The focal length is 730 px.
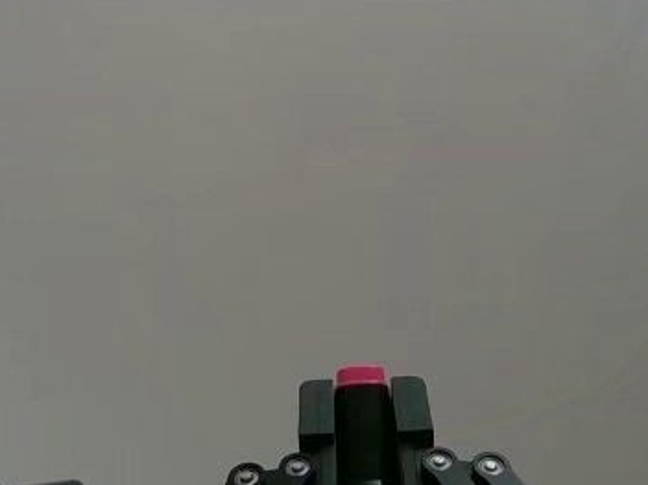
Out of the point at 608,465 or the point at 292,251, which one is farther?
the point at 292,251

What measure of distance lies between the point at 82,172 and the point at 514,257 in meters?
0.242

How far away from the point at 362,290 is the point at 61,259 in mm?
181

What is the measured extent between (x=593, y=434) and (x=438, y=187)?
12.8 centimetres

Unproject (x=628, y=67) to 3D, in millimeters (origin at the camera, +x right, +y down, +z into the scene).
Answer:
(132, -76, 306)

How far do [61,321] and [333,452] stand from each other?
1.037 ft

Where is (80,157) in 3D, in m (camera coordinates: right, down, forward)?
(-0.138, -0.048, 0.413)

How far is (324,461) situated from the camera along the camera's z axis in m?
0.146

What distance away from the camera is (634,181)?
0.308 m

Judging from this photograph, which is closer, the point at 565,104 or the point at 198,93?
the point at 565,104

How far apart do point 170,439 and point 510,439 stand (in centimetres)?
18.0

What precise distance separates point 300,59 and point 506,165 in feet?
0.381

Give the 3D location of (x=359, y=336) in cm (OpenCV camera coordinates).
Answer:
(1.7, 4.5, 35.9)

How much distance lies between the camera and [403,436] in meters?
0.146

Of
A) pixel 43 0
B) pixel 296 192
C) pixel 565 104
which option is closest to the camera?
pixel 565 104

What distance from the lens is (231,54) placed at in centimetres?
37.5

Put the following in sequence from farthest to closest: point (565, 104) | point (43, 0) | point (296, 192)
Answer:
point (43, 0)
point (296, 192)
point (565, 104)

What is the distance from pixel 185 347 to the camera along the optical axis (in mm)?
395

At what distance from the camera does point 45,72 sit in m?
0.418

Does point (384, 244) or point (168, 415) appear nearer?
point (384, 244)

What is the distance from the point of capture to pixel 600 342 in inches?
12.48

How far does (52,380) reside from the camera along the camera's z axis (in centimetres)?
42.8

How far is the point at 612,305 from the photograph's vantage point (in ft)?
1.031
